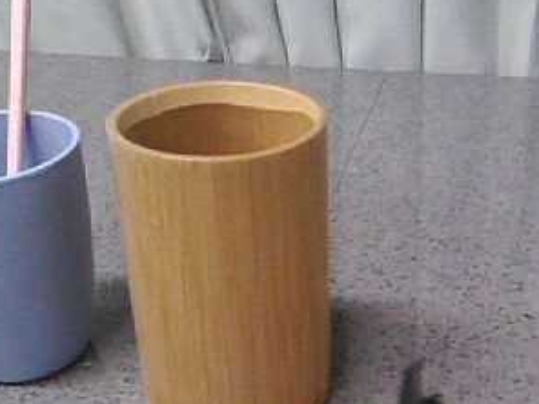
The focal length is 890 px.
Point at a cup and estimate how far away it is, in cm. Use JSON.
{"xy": [230, 377], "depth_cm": 34.9}
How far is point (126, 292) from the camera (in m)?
0.472
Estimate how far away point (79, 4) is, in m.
0.798
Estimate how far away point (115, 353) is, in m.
0.424
